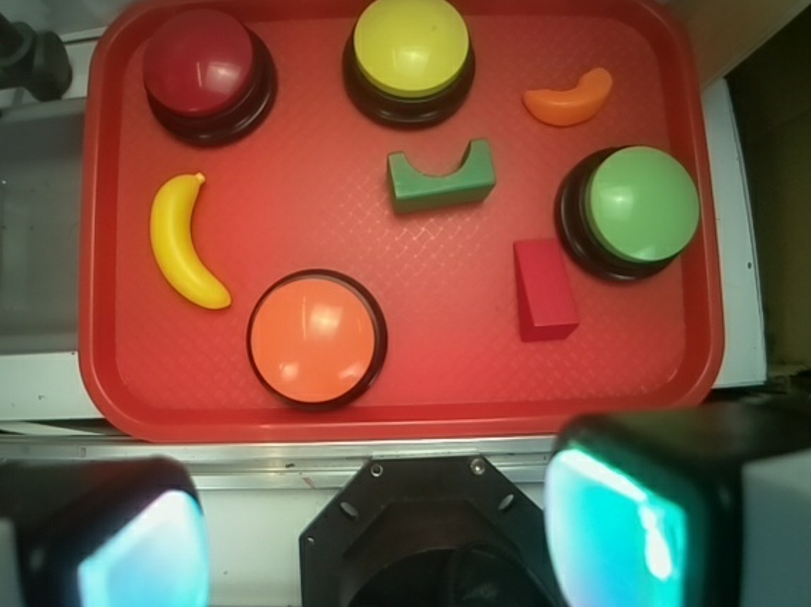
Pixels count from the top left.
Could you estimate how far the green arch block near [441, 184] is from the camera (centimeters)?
~28.6 centimeters
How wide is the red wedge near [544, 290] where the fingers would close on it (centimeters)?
~3.4 centimeters
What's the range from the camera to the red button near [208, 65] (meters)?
~0.284 meters
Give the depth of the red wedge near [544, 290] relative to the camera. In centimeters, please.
~29.0 centimeters
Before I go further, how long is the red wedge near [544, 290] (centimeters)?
~6.4 centimeters
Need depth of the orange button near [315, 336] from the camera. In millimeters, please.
~264 millimeters
